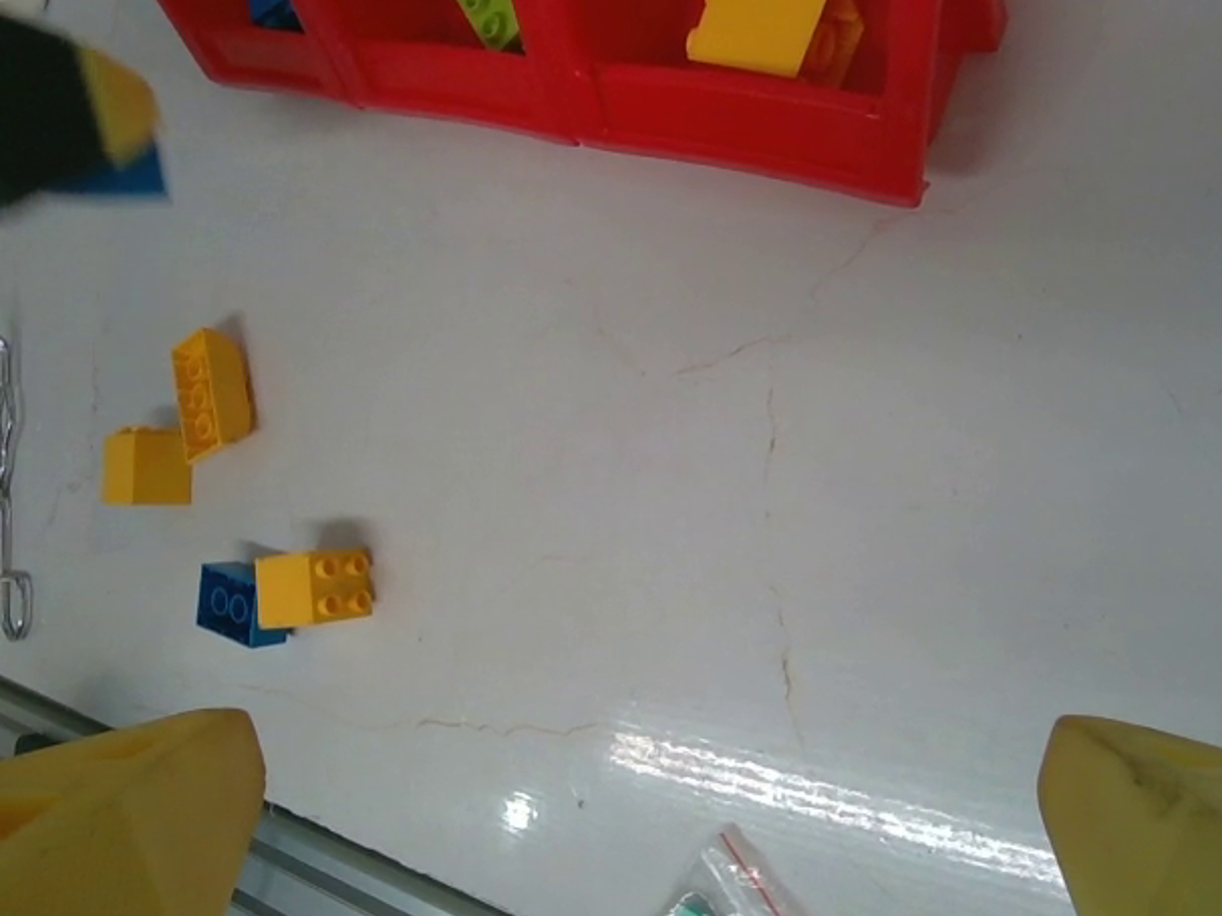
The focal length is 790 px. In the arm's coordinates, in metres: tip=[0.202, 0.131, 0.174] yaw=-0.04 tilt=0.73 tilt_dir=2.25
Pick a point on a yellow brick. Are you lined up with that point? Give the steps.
Yellow brick: pixel (302, 588)
Spot straight below the gripper: (929, 610)
Error right in the picture ≈ -0.252 m
Error up in the picture ≈ -0.003 m
Picture right, in the arm's axes = (cos(yaw), sin(yaw)) = (cos(-0.04), sin(-0.04)) = (0.999, -0.040)
Picture up, in the arm's axes = (-sin(yaw), cos(yaw)) = (0.040, 0.999)
Move = error right * picture right + error up * picture up = -0.252 * (0.999, -0.040) + (-0.003) * (0.040, 0.999) = (-0.252, 0.007) m
Target = tip + move = (0.202, 0.131) + (-0.252, 0.007) = (-0.050, 0.138) m
Length of the move = sqrt((-0.252)^2 + 0.007^2) = 0.252 m
Lined up (within 0.02 m)? 0.252 >= 0.02, so no
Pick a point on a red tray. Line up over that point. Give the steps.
Red tray: pixel (600, 75)
Spot straight below the gripper: (929, 610)
Error right in the picture ≈ -0.086 m
Error up in the picture ≈ 0.166 m
Picture right, in the arm's axes = (cos(yaw), sin(yaw)) = (cos(-0.04), sin(-0.04)) = (0.999, -0.040)
Picture up, in the arm's axes = (-sin(yaw), cos(yaw)) = (0.040, 0.999)
Move = error right * picture right + error up * picture up = -0.086 * (0.999, -0.040) + 0.166 * (0.040, 0.999) = (-0.079, 0.169) m
Target = tip + move = (0.202, 0.131) + (-0.079, 0.169) = (0.123, 0.300) m
Length of the move = sqrt((-0.079)^2 + 0.169^2) = 0.187 m
Lined up to begin with (within 0.02 m)? 0.187 >= 0.02, so no
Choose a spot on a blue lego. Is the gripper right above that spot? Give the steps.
Blue lego: pixel (226, 598)
Spot straight below the gripper: (929, 610)
Error right in the picture ≈ -0.323 m
Error up in the picture ≈ -0.013 m
Picture right, in the arm's axes = (cos(yaw), sin(yaw)) = (cos(-0.04), sin(-0.04)) = (0.999, -0.040)
Picture up, in the arm's axes = (-sin(yaw), cos(yaw)) = (0.040, 0.999)
Move = error right * picture right + error up * picture up = -0.323 * (0.999, -0.040) + (-0.013) * (0.040, 0.999) = (-0.323, 0.000) m
Target = tip + move = (0.202, 0.131) + (-0.323, 0.000) = (-0.121, 0.131) m
Length of the move = sqrt((-0.323)^2 + 0.000^2) = 0.323 m
Lined up (within 0.02 m)? 0.323 >= 0.02, so no
